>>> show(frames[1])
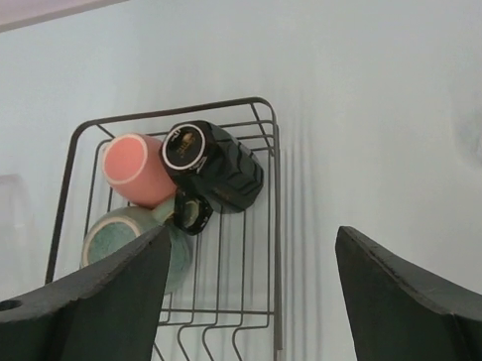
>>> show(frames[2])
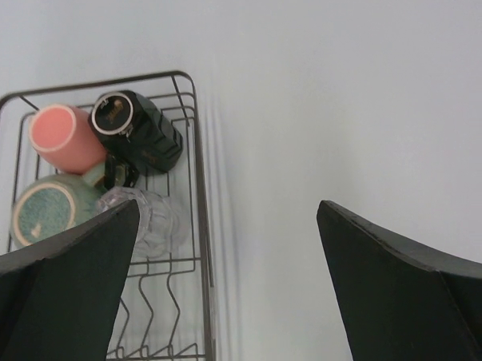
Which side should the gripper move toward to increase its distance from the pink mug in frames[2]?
right
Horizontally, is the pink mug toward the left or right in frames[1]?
left
